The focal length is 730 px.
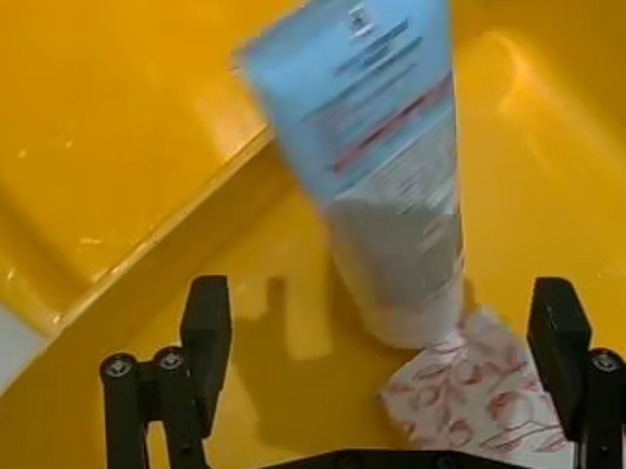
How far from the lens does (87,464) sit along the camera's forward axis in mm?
275

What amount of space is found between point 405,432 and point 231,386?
79mm

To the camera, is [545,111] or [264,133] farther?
[545,111]

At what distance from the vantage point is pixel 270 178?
28.2cm

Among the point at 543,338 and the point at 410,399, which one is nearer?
the point at 543,338

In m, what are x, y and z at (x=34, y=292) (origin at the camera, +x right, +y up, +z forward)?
(-0.096, -0.020, 0.257)

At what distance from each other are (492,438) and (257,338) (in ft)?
0.359

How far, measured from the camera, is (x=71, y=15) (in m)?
0.334

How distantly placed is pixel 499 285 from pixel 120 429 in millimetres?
243

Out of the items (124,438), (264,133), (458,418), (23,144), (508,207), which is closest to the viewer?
(124,438)

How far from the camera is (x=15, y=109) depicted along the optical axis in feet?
1.080

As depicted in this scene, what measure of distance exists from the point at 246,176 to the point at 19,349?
0.498ft

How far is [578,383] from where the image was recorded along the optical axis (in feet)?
0.494

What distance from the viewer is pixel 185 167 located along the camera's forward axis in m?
0.336

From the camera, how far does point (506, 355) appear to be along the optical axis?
11.65 inches

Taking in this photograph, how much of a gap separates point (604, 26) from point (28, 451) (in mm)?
274

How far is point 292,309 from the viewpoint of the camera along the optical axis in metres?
0.336

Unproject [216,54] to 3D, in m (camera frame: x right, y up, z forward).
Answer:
(-0.046, 0.086, 0.340)

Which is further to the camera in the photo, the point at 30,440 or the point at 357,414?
the point at 357,414

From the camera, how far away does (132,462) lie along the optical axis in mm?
137

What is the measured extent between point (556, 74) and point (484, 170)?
6.0cm

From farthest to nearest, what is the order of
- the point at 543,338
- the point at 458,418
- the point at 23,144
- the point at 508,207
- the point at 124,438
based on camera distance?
1. the point at 508,207
2. the point at 23,144
3. the point at 458,418
4. the point at 543,338
5. the point at 124,438

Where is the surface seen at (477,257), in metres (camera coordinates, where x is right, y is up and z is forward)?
(0.079, -0.011, 0.350)
